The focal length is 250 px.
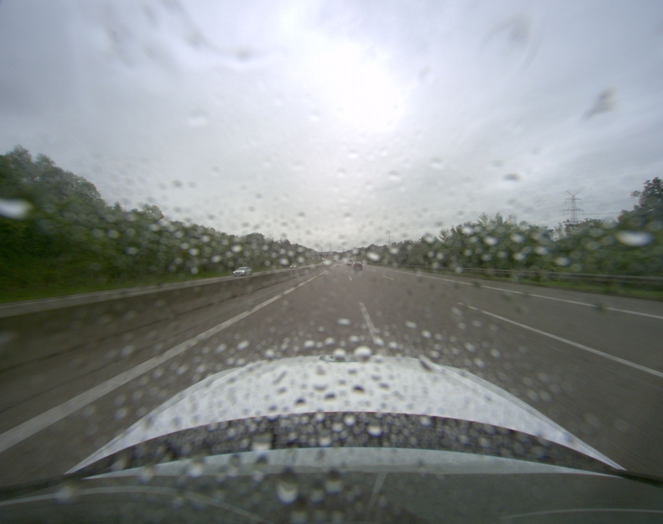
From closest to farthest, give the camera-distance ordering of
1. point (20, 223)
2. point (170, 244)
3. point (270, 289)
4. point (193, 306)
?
point (193, 306), point (270, 289), point (20, 223), point (170, 244)

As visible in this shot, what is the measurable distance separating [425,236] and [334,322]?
67674 millimetres

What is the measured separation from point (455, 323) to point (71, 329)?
807cm

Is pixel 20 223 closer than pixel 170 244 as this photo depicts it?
Yes

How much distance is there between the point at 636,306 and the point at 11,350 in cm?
1470

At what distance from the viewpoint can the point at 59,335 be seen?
4621 mm

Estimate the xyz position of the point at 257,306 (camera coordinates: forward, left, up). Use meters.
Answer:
(8.93, 2.64, -1.56)

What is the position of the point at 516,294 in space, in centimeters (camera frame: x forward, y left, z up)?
(1058, -799, -139)

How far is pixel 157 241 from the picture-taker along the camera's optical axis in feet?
118

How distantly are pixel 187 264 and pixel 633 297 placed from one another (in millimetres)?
50221

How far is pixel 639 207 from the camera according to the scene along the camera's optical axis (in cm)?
5376

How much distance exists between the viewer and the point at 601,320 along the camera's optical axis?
235 inches

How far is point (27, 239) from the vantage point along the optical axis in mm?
25057

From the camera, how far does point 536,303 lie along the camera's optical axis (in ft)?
27.4

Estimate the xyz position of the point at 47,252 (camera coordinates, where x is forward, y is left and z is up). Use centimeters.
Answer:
(2597, 2898, 93)

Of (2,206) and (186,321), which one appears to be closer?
(186,321)

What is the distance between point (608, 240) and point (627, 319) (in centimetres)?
1527

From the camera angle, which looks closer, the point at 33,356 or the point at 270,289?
the point at 33,356

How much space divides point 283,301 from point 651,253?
18544 millimetres

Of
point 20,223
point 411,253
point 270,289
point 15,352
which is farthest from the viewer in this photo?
point 411,253

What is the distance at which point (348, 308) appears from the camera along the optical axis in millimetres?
8137

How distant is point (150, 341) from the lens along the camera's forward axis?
5.13 meters

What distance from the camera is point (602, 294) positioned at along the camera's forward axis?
10126 mm
